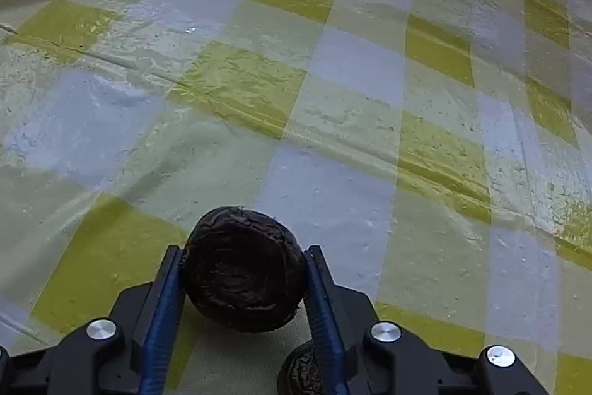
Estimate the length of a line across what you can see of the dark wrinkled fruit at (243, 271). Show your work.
Real size ~ 3.6 cm
Endpoints: (220, 324), (268, 216)
Apparent size = sqrt((268 - 220)**2 + (324 - 216)**2) = 118 px
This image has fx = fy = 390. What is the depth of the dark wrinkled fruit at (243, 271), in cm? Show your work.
Distance from the camera = focal length * real size / apparent size = 390 * 3.6 / 118 = 11.9 cm
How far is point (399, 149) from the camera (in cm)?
18.6
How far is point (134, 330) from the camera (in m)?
0.080
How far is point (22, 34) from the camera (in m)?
0.196
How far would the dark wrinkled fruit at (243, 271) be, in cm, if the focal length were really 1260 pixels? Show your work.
Distance from the camera = focal length * real size / apparent size = 1260 * 3.6 / 118 = 38.4 cm
